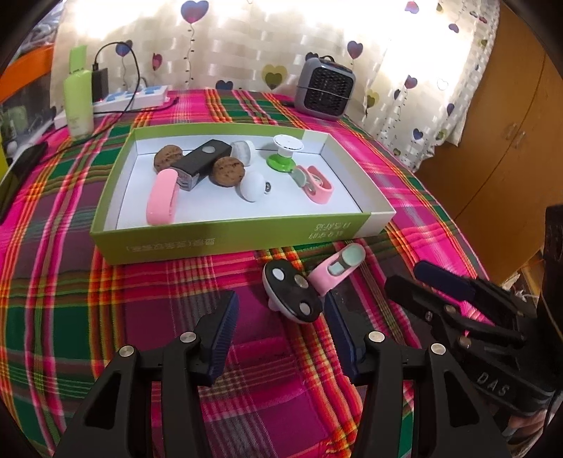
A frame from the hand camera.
Check the photo: how much farther is the black-faced disc at 291,295 than pixel 362,369?
Options: 33 millimetres | 112 millimetres | 18 millimetres | 60 millimetres
=> 60 millimetres
How far does the green-and-white box at 225,240 lie from the point of view of this shot?
Options: 37 millimetres | 260 millimetres | 136 millimetres | 71 millimetres
=> 136 millimetres
distance the black-faced disc at 291,295 and the green-and-white box at 225,240
Options: 15 millimetres | 28 millimetres | 54 millimetres | 103 millimetres
=> 54 millimetres
Camera distance of pixel 293,184?
Options: 106 millimetres | 459 millimetres | 51 millimetres | 221 millimetres
=> 221 millimetres
How much farther into the scene does pixel 200,71 lie than pixel 425,269?
Options: 463 millimetres | 225 millimetres
=> 225 millimetres
